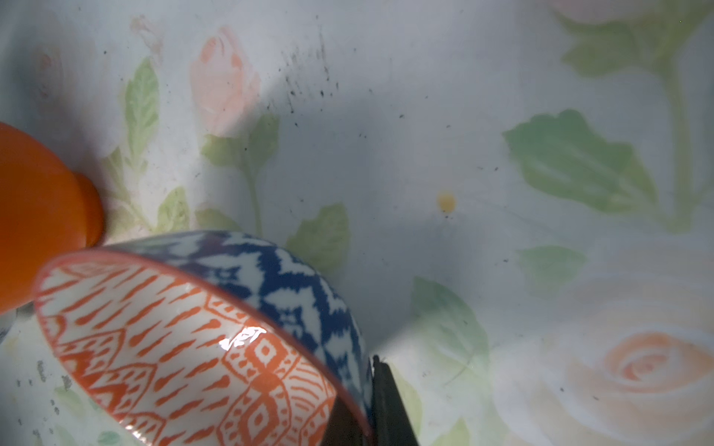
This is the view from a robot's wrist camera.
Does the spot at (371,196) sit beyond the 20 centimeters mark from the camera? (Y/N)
N
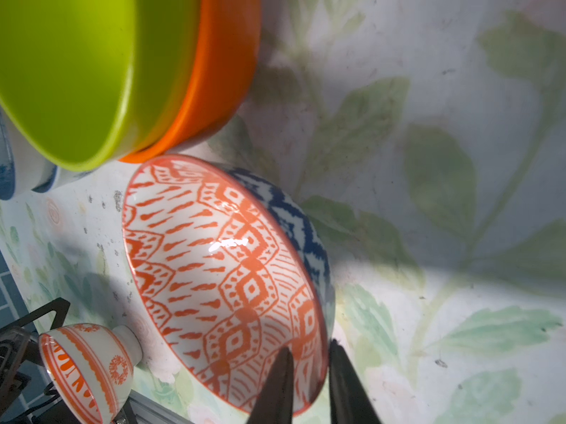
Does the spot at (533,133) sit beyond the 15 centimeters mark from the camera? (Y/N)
N
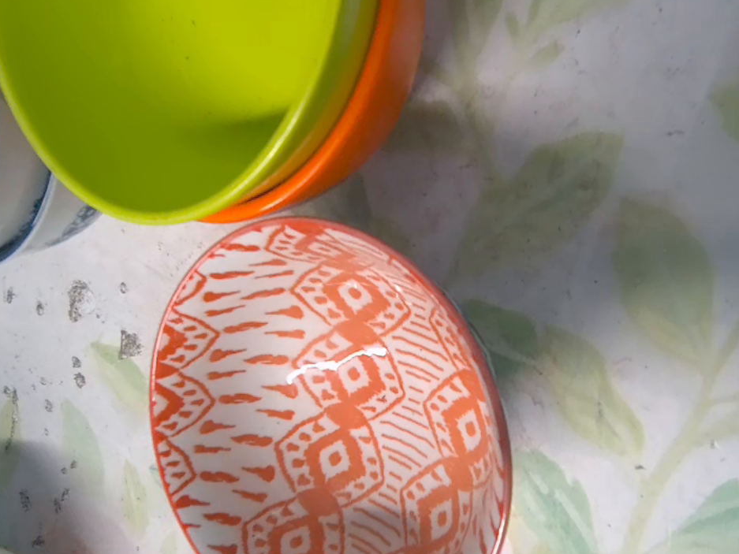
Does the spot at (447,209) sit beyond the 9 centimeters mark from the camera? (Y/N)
Y
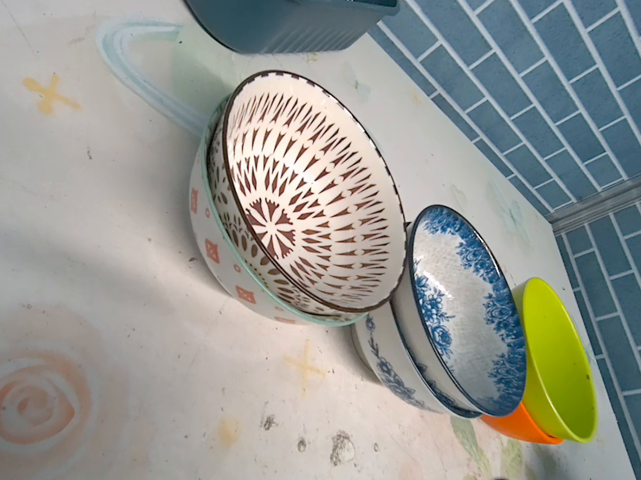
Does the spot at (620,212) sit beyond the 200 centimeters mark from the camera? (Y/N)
N
